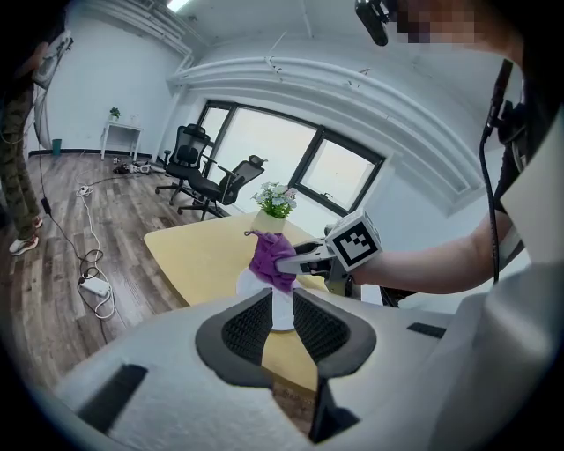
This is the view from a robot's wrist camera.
Query: Compare the depth of the surface at [356, 238] and the surface at [342, 217]; which is closer to the camera?
Result: Closer: the surface at [356, 238]
Query: Please tell me the depth of the surface at [385, 229] as seen from the camera.
Result: I'd estimate 1.30 m.
Query: Kindly provide the distance between the surface at [378, 247] and the surface at [342, 217].
Result: Roughly 1.68 m in a straight line.
Query: How far back from the lens is the surface at [342, 204]?
Result: It's roughly 1.71 m from the lens.
Query: Which one is more in the foreground, the surface at [319, 225] or the surface at [378, 247]?
Result: The surface at [378, 247] is nearer.
Query: camera to the surface at [270, 133] distance pls
Result: About 1.84 m from the camera.
